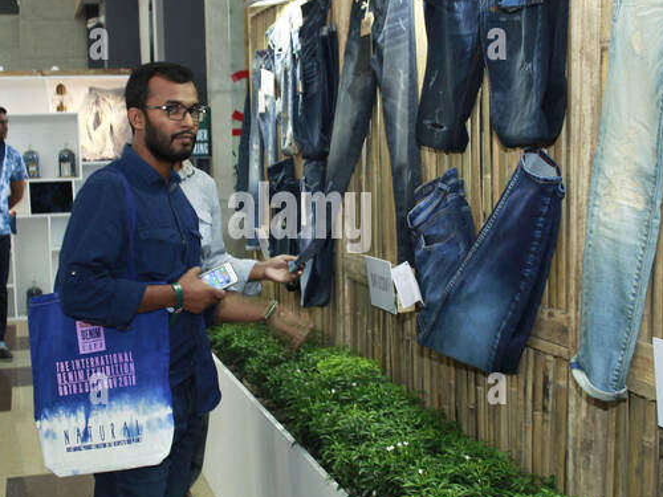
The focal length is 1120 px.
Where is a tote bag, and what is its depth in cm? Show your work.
Position in the image: (102, 385)
Edge pixels: (102, 471), (116, 171)
Span in the image = sqrt((116 - 102)^2 + (471 - 171)^2) = 300 px
Actual span ≈ 71.2 cm
Distance = focal length * actual span / span in the image = 1120 * 71.2 / 300 = 265.8 cm
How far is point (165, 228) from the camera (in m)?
2.745
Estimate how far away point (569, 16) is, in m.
2.458
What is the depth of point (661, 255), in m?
2.193
